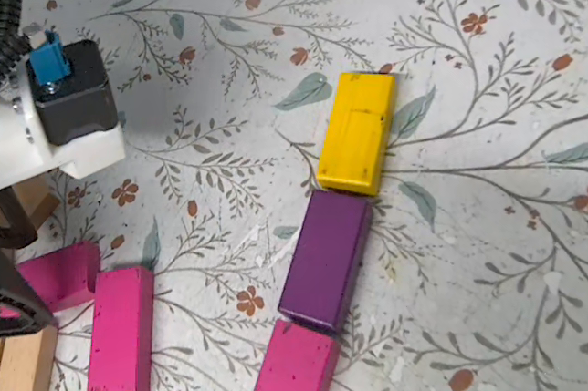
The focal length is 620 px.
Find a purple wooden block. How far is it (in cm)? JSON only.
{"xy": [337, 220], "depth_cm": 29.7}
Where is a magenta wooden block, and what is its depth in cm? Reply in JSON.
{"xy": [294, 375], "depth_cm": 27.3}
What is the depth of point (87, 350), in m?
0.337
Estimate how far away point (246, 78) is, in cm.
37.7
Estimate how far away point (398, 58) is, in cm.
34.1
